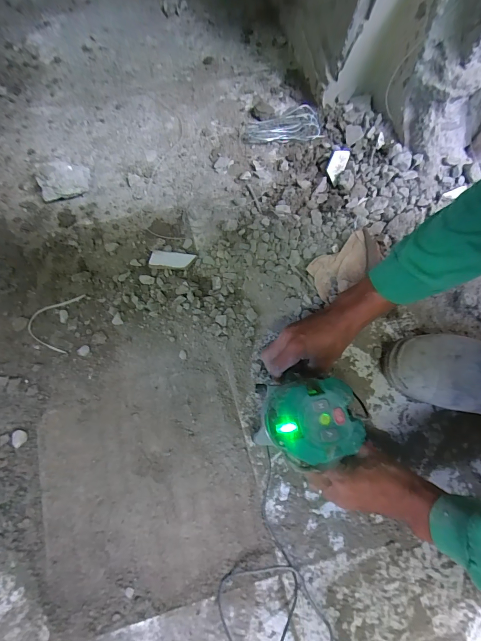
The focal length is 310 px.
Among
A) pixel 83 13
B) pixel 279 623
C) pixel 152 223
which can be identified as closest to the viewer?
pixel 279 623

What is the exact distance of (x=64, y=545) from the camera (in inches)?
17.33

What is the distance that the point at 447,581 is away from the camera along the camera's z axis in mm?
431

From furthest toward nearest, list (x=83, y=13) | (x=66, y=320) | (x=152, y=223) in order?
(x=83, y=13), (x=152, y=223), (x=66, y=320)

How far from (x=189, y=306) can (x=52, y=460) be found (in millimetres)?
308

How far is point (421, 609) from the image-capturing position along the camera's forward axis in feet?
1.38

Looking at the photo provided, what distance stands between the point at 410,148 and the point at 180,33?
0.65 meters

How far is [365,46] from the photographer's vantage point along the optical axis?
567mm

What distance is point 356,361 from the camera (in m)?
0.51

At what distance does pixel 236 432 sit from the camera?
0.48m

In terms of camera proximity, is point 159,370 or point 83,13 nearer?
point 159,370

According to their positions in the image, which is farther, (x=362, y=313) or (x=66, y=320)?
(x=66, y=320)

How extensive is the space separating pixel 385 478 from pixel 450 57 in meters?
0.65

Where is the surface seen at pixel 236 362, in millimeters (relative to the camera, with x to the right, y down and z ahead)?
(-7, 67, 500)

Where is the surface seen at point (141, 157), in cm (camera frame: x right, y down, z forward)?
(-20.1, -33.2, 63.7)

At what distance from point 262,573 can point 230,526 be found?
7.0cm

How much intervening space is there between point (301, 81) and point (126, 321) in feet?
2.07

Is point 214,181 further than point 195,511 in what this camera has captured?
Yes

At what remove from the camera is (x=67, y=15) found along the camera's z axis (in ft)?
2.77

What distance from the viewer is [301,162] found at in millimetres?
624

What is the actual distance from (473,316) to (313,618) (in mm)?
519

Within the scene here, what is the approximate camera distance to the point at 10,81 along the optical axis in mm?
739

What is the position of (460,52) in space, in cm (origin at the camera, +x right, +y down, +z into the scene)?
(34.6, -42.1, 49.3)
